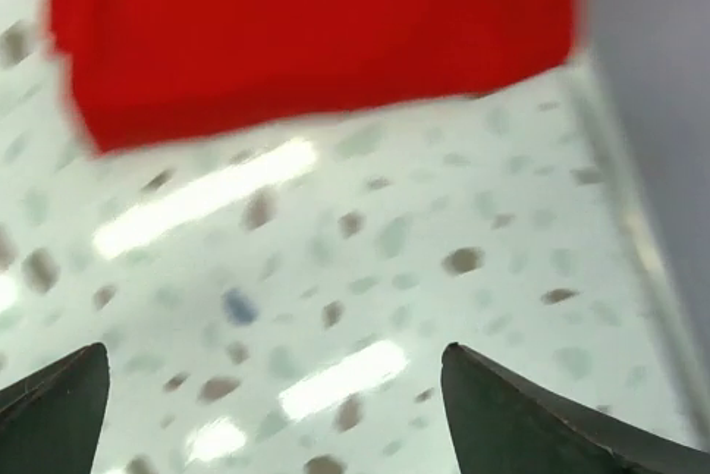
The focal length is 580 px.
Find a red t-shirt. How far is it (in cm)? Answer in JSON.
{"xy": [297, 18], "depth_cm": 28.5}
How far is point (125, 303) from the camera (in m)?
0.297
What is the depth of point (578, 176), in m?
0.314
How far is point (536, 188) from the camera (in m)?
0.312
